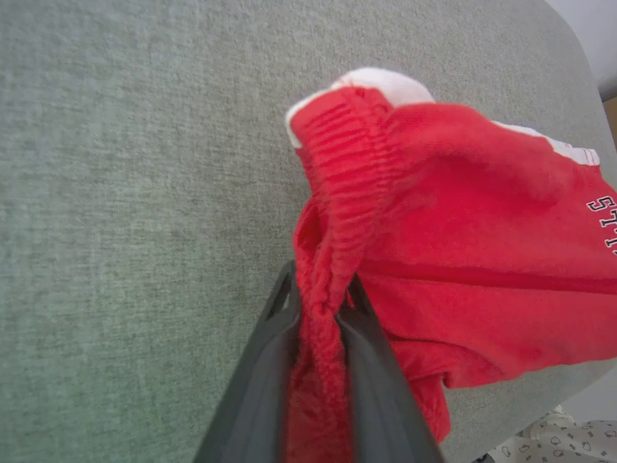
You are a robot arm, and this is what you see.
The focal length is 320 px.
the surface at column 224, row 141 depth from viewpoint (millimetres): 121
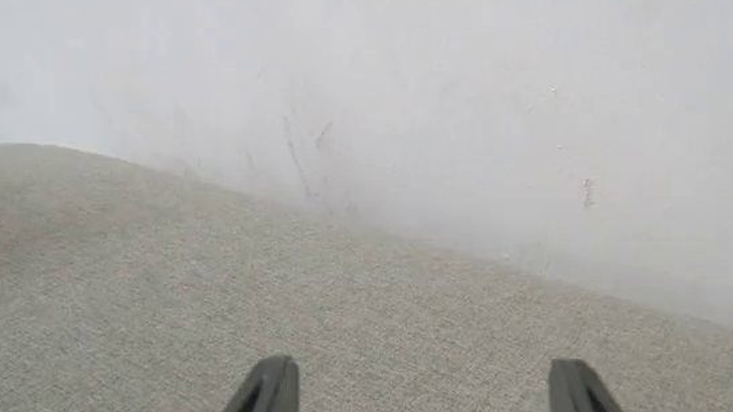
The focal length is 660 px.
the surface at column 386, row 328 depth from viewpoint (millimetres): 283
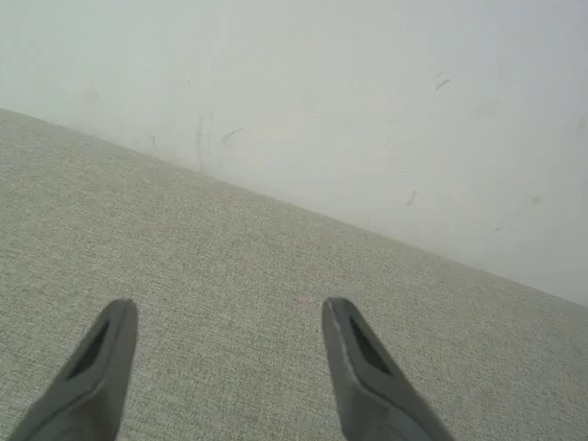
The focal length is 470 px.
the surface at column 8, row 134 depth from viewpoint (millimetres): 400
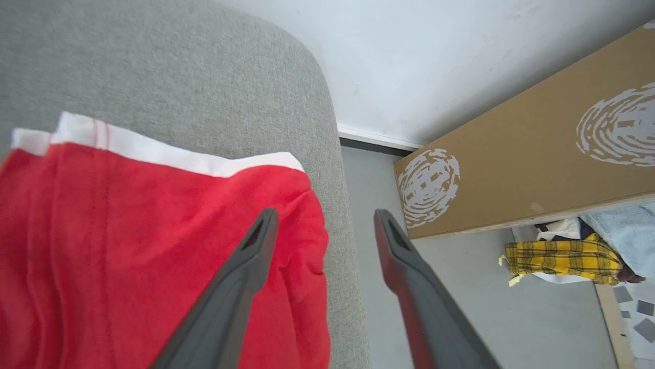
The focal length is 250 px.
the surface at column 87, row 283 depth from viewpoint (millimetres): 115
